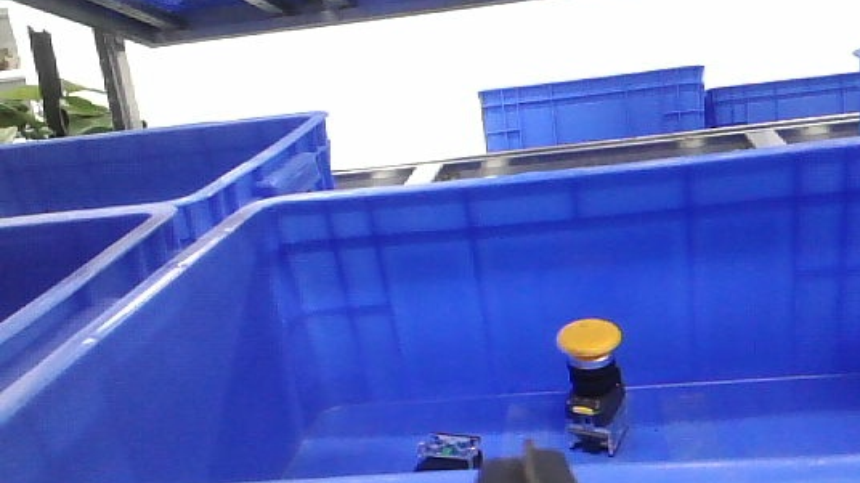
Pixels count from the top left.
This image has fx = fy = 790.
<question>Which way do you tap the small block at (x=446, y=448), left or right in this view, to close the gap between it and the yellow button at (x=589, y=342)?</question>
<answer>Right</answer>
<question>Turn this picture upside down. Is the yellow button at (x=589, y=342) then on the left or right of the small block at (x=446, y=448)?</question>
<answer>Left</answer>
